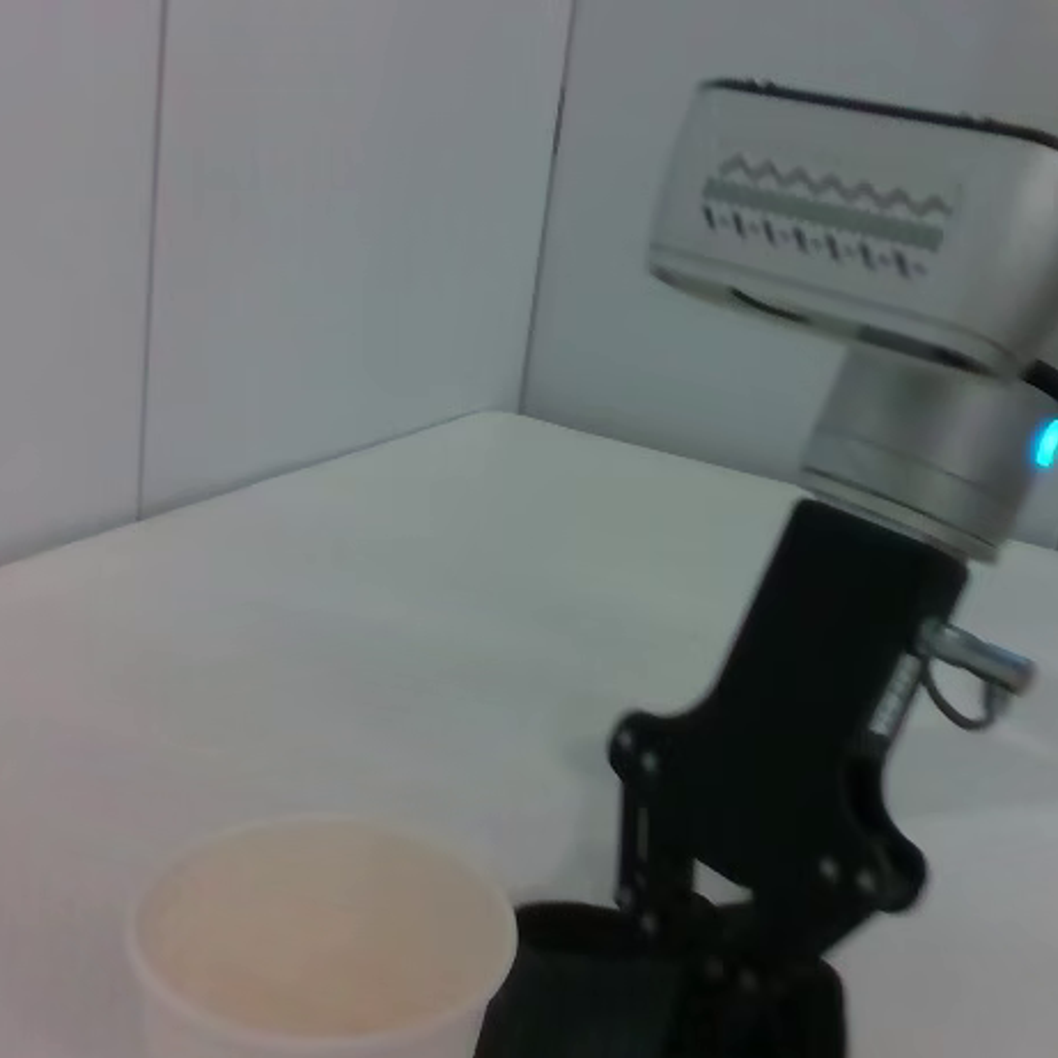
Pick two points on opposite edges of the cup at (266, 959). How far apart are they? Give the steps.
Actual size ~ 6.7 cm
Edges: (131, 959), (510, 959)
Size in the image = 510 - 131 = 379 px
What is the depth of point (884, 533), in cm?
30.3
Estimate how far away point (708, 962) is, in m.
0.318
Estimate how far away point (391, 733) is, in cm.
51.2
